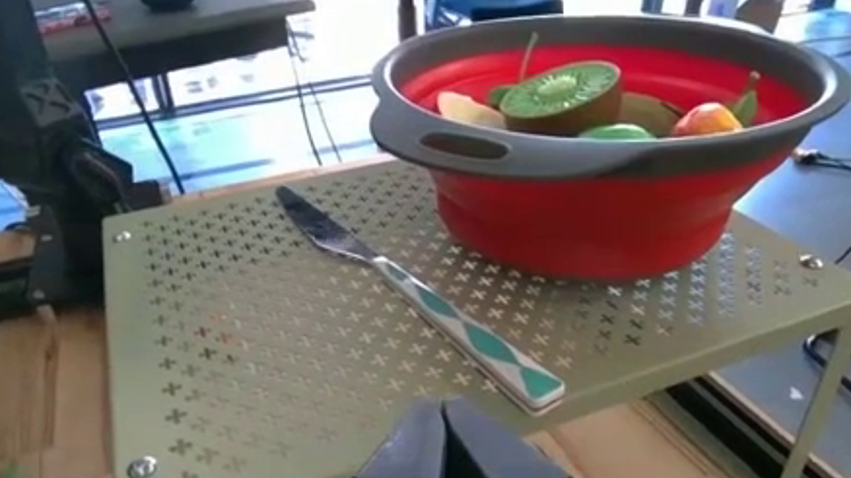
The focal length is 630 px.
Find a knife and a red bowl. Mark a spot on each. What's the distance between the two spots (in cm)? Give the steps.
Knife: pixel (521, 375), depth: about 23.0 cm
Red bowl: pixel (581, 208), depth: about 23.6 cm
Difference in the image plane: about 6.6 cm
Depth difference = 23.6 - 23.0 = 0.6 cm
Total distance = sqrt(difference in the image plane^2 + depth difference^2) = sqrt(6.6^2 + 0.6^2) = 6.6 cm
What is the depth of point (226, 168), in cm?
288.6
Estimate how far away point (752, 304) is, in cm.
26.6
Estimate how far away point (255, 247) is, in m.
0.321
